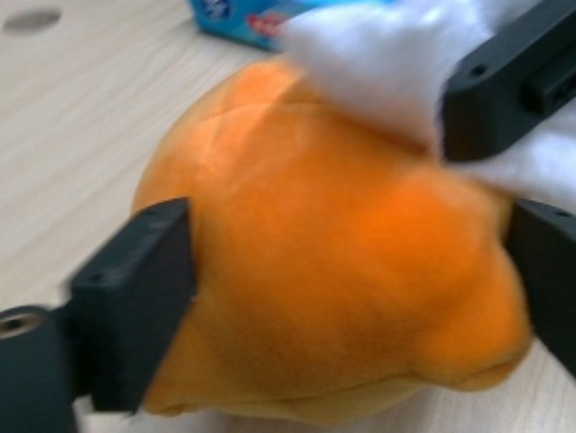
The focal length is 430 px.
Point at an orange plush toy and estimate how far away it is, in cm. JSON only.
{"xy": [358, 304], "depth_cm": 7.7}
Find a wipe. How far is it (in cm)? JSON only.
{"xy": [378, 52], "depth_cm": 8.1}
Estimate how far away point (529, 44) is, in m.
0.079
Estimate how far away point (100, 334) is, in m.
0.060
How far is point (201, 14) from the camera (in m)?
0.348
